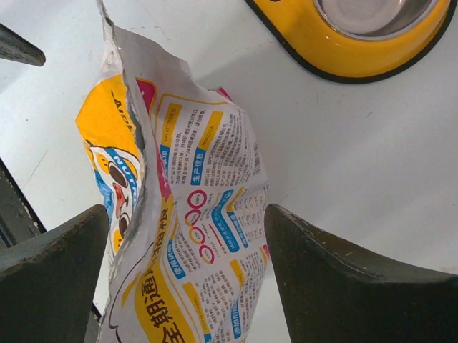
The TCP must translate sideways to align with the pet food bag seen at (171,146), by 1 centimeter to the left.
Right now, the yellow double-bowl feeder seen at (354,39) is 33 centimeters from the gripper tips.
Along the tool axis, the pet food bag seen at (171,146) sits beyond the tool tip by 9 centimeters.
